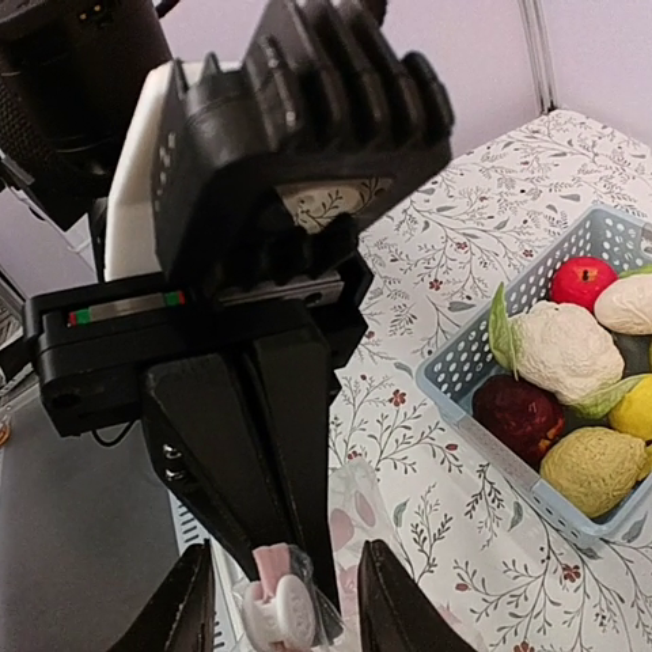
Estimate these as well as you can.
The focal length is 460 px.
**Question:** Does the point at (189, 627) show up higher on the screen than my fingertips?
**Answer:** No.

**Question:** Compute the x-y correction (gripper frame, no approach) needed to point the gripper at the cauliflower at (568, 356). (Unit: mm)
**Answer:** Right by 223 millimetres and down by 68 millimetres.

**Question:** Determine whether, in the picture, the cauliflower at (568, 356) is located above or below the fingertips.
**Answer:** Above.

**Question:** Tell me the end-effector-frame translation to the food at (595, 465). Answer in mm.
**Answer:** Right by 224 millimetres, down by 117 millimetres and forward by 135 millimetres.

